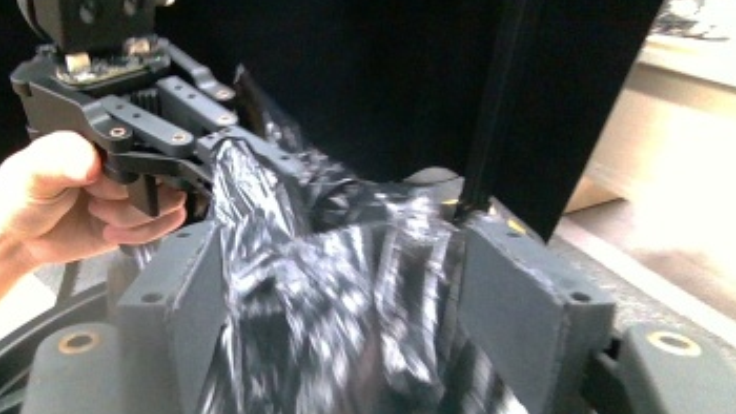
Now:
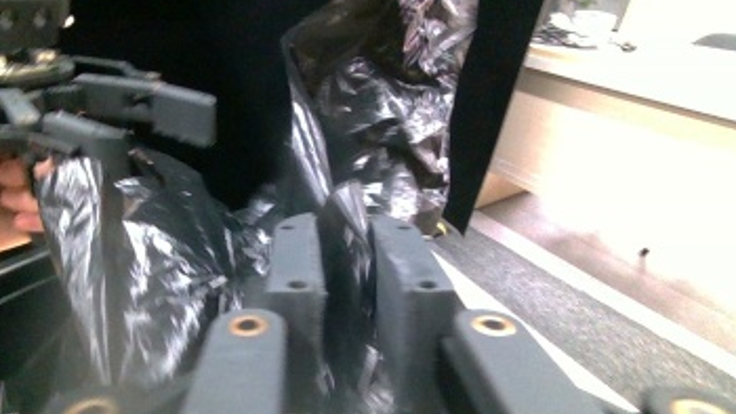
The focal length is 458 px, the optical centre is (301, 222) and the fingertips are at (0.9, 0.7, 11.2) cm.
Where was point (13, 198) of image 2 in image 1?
[104, 209]
